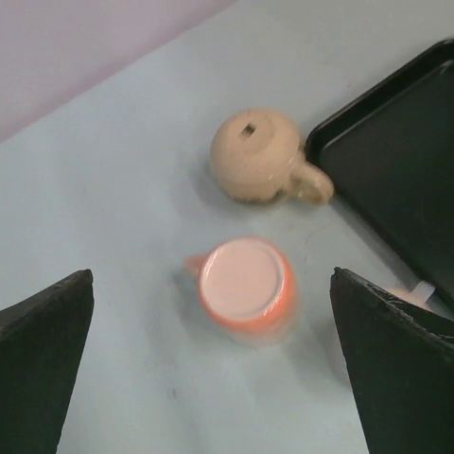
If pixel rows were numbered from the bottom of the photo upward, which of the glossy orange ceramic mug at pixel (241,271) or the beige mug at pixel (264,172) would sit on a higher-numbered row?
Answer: the beige mug
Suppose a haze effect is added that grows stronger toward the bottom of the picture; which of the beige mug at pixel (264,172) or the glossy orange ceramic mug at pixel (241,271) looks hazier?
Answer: the glossy orange ceramic mug
